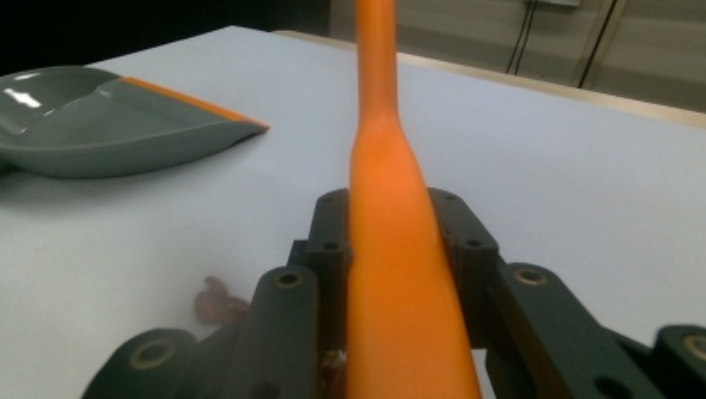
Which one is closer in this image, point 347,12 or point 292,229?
point 292,229

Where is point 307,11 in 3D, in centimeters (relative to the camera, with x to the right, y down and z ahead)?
(-14.6, -61.1, 119.2)

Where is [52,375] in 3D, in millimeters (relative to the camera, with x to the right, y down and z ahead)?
(-106, 62, 130)

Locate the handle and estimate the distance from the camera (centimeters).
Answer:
[401, 275], 7.7 centimeters

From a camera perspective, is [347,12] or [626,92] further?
[347,12]

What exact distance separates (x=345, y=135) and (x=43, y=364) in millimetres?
208

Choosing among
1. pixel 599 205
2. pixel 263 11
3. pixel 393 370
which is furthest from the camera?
pixel 263 11

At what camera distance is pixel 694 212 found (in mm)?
213

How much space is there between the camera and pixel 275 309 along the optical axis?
6.2cm

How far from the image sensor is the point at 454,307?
0.07m

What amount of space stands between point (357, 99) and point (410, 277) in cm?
27.4

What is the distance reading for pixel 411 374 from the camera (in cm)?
6.1

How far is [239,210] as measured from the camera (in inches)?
8.06

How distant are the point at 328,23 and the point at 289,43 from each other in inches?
35.43

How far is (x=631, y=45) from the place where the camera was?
113.8cm

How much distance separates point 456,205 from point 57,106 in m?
0.34

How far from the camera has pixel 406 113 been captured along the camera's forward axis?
310 mm

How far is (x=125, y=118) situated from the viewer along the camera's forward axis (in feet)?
0.94
